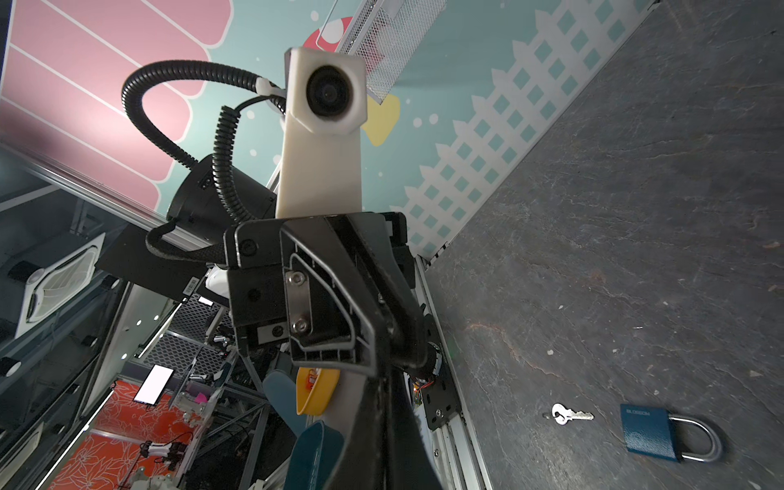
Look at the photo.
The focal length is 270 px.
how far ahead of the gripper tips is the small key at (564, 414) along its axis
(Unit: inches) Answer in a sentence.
Only counting the approach direction, the small key at (564, 414) is forward of the fingertip plane by 5.2 in.
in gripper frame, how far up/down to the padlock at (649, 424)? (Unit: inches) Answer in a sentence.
For the arm to point straight at the padlock at (649, 424), its up/down shift in the tool frame is 6.7 in down.
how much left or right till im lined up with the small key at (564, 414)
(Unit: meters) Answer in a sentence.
The sideways correction needed to align the end effector with the small key at (564, 414) is 0.209 m to the right.
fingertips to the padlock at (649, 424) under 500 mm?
Yes.
